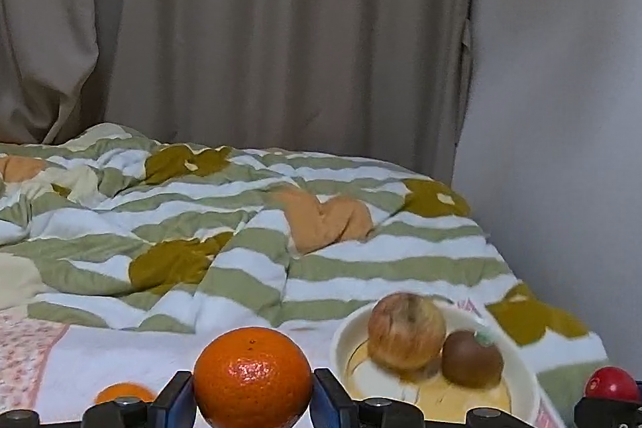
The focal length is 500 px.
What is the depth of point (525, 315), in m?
0.685
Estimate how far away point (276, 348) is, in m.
0.145
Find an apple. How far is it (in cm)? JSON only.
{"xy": [613, 383], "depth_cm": 19.2}
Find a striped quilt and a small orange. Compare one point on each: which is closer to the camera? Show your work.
Striped quilt: at (116, 228), depth: about 96.5 cm
Small orange: at (252, 381), depth: about 13.7 cm
Compare the depths: 13.7 < 96.5
Answer: small orange
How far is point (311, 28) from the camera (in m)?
1.348
